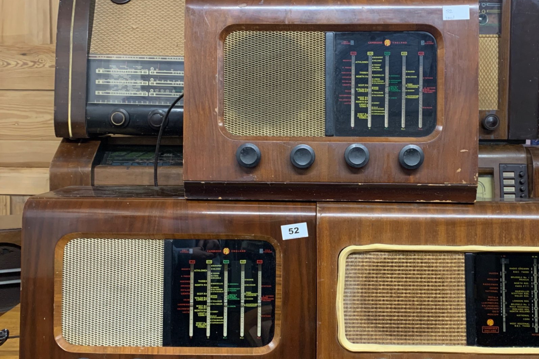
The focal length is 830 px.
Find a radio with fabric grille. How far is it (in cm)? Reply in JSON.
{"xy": [332, 97], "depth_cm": 118.6}
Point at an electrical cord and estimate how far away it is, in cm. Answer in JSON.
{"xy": [160, 137], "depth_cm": 146.2}
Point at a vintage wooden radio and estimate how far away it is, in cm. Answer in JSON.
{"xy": [474, 305], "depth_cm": 115.8}
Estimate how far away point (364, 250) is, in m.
1.164
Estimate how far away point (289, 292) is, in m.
1.167
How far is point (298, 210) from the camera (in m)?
1.177
